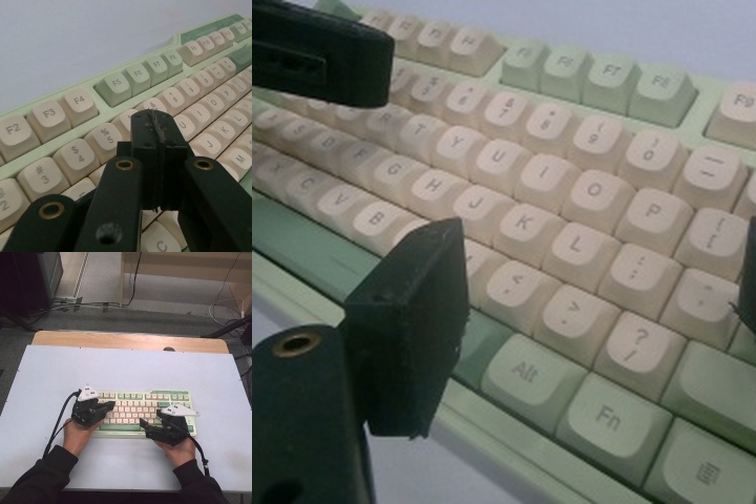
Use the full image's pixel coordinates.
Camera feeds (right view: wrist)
How far away does the question-mark key @ column 639, row 351 sit from the point where this was shot?
A: 5 centimeters
B: 11 centimeters
B

